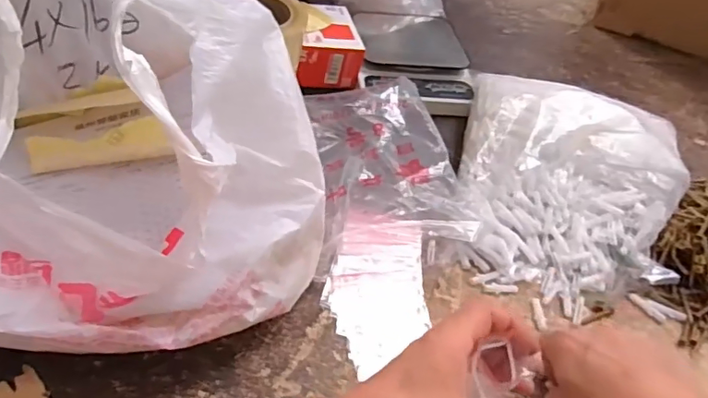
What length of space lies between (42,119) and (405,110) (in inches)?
13.60

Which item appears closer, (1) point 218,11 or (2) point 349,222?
(1) point 218,11

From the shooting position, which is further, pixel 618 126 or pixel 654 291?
pixel 618 126

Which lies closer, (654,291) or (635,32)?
(654,291)

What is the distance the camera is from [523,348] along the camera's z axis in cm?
32.3

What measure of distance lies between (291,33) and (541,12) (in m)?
0.558

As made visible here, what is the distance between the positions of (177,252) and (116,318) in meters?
0.057

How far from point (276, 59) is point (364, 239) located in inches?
7.33

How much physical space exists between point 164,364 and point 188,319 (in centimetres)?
5.4

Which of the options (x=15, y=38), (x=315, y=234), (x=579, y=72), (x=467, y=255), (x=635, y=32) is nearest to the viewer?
(x=15, y=38)

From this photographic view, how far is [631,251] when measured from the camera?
0.500 m

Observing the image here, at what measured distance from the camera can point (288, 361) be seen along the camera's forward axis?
0.387 metres

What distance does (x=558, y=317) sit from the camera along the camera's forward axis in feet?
1.539

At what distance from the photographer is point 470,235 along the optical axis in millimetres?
446

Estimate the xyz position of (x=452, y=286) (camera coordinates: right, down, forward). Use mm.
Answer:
(81, 75, 470)

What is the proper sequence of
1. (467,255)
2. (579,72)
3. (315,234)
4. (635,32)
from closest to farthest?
1. (315,234)
2. (467,255)
3. (579,72)
4. (635,32)

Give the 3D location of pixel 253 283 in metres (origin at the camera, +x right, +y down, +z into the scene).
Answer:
(-0.071, 0.058, 0.355)

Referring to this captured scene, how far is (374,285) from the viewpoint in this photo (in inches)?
17.76

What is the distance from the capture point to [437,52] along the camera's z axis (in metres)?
0.755

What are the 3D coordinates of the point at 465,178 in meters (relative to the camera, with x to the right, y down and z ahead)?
(0.109, -0.021, 0.553)

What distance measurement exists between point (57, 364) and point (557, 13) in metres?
0.871

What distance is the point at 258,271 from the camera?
0.354 m

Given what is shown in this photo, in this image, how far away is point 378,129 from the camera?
519 mm
